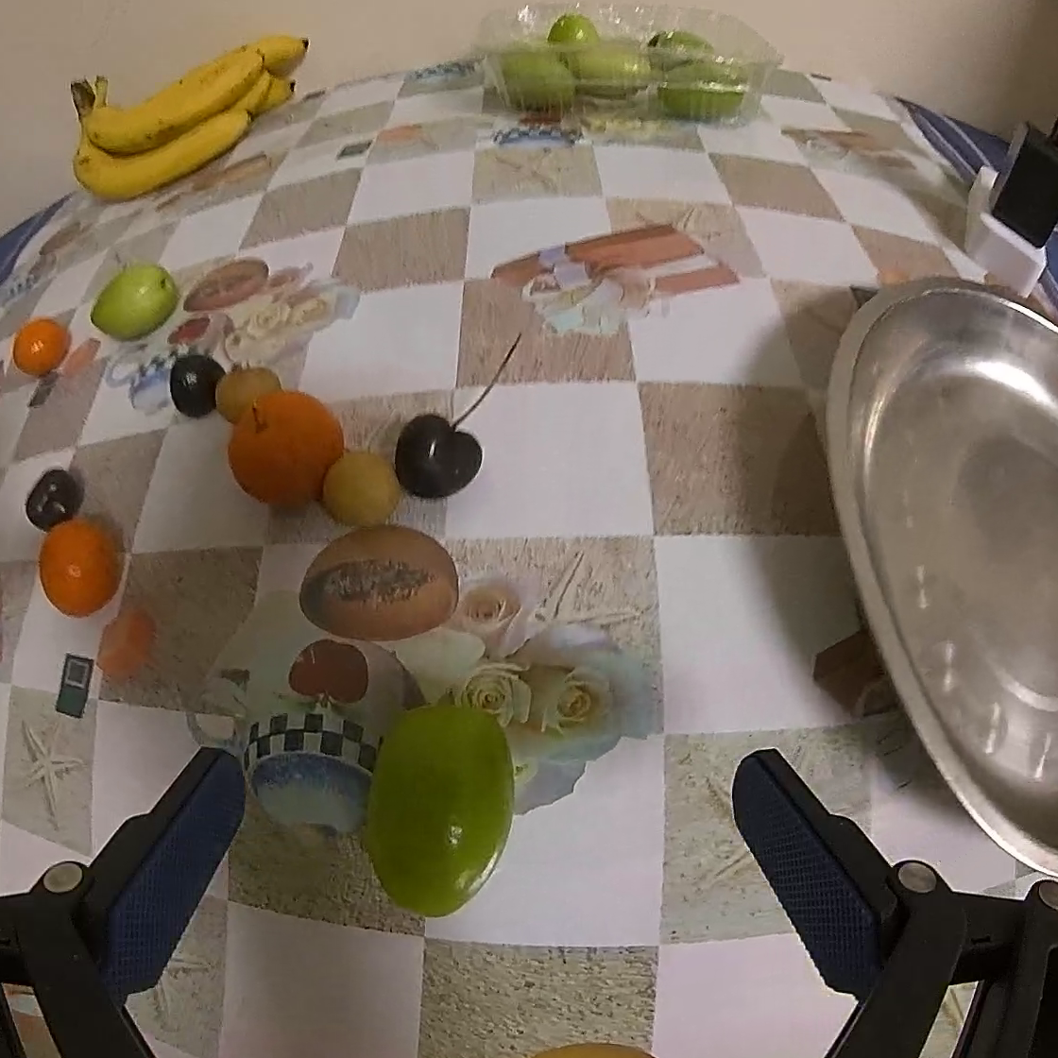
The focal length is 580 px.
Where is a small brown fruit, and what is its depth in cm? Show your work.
Location: (362, 486)
Edge pixels: (321, 488), (401, 488)
Span in pixels = 401 - 321 = 80 px
Real span: about 2.6 cm
Distance = focal length * real span / span in pixels = 580 * 2.6 / 80 = 18.9 cm
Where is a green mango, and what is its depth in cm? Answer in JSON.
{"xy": [441, 807], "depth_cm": 13.1}
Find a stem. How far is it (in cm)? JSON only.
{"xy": [493, 379], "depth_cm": 20.8}
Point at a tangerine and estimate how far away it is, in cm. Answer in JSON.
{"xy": [80, 566], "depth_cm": 18.0}
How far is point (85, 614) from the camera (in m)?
0.19
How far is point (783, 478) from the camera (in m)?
0.18
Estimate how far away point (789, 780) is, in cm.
8.6
